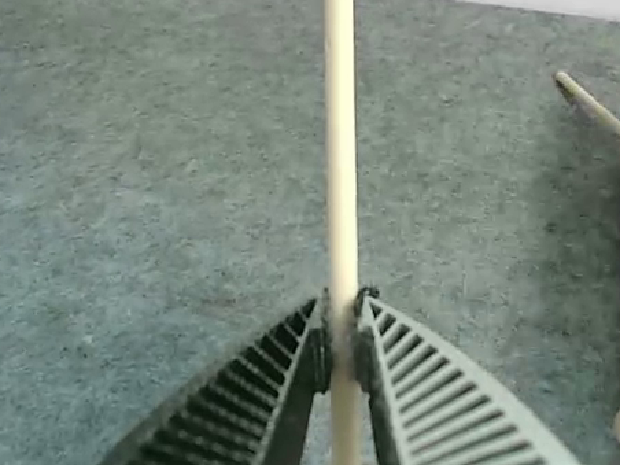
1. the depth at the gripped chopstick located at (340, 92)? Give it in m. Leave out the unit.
0.131
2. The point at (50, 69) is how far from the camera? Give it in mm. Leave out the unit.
413
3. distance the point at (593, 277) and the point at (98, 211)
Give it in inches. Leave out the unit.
9.5
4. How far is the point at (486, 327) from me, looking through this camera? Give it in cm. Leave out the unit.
25.8
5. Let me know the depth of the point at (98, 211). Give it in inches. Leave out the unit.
12.7
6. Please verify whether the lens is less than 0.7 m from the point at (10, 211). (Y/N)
Y.
